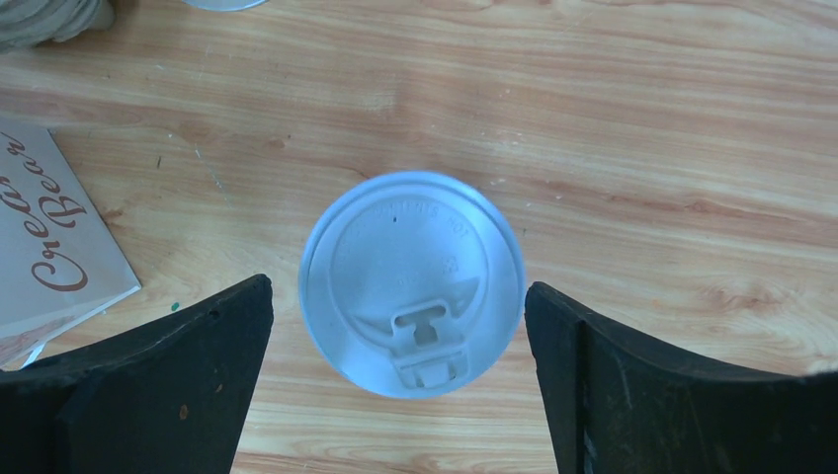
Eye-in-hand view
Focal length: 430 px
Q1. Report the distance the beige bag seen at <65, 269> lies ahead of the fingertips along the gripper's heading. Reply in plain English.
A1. The forward distance from the fingertips along the gripper's pointing direction to the beige bag seen at <65, 269> is 36 mm.

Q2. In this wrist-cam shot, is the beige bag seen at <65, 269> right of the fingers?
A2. No

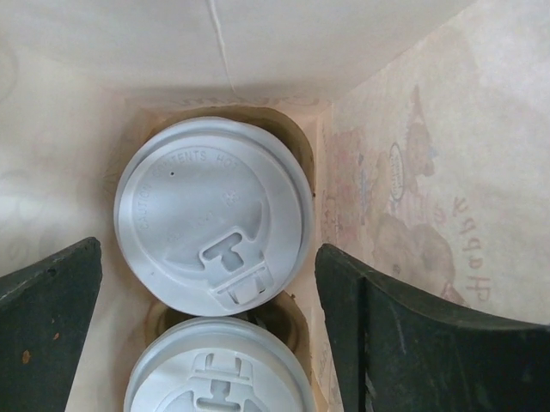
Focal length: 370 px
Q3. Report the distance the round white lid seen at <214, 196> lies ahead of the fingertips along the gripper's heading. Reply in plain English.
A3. The forward distance from the fingertips along the gripper's pointing direction to the round white lid seen at <214, 196> is 12 mm.

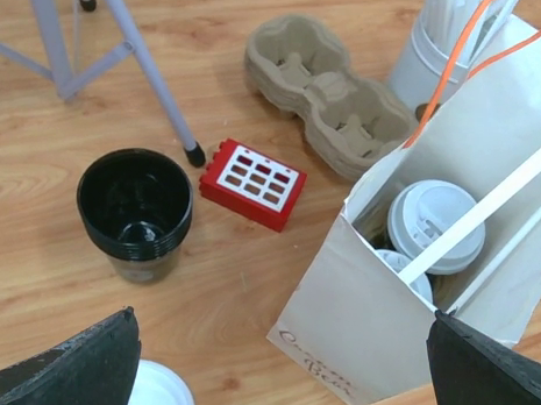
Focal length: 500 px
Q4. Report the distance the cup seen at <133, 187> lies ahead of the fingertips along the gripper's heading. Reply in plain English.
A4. The forward distance from the fingertips along the gripper's pointing direction to the cup seen at <133, 187> is 251 mm.

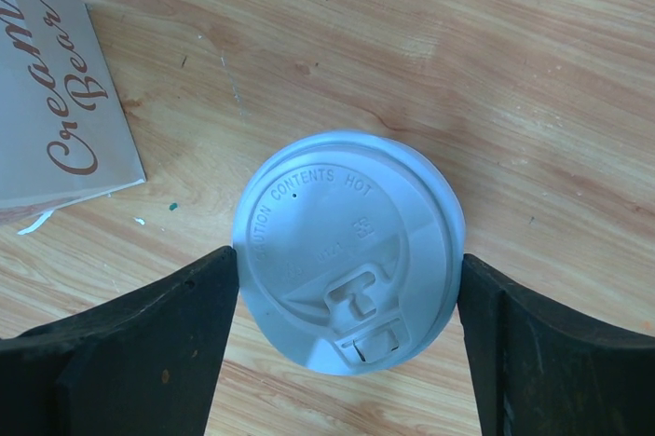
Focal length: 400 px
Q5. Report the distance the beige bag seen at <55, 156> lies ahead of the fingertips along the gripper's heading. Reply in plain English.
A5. The forward distance from the fingertips along the gripper's pointing direction to the beige bag is 55 mm.

